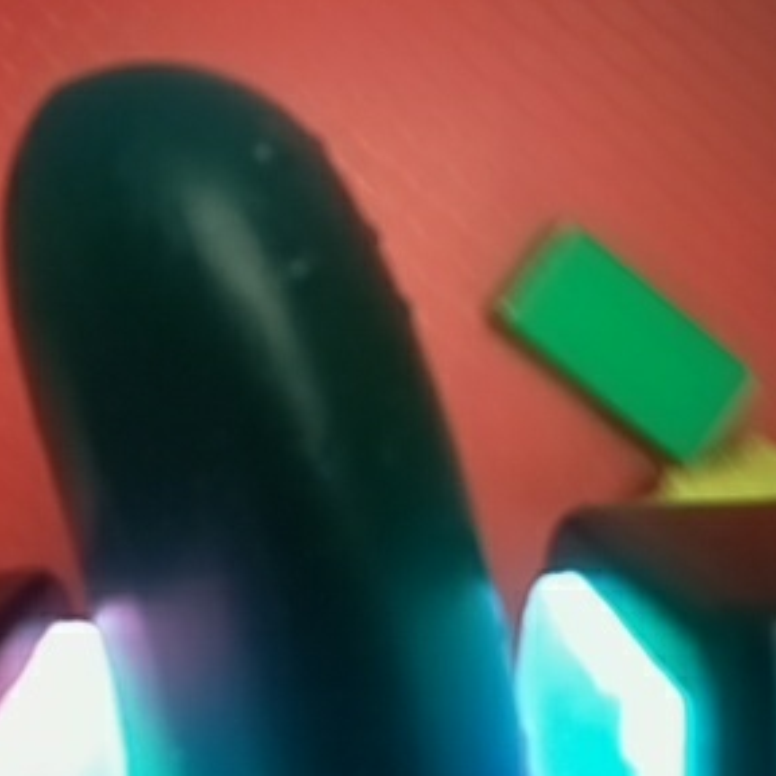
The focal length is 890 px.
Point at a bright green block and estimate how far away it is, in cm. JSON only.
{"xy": [599, 324], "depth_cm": 20.8}
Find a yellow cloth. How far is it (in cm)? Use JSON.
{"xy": [750, 470], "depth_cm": 20.8}
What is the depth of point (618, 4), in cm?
21.7
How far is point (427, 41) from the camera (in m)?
0.213
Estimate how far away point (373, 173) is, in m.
0.213
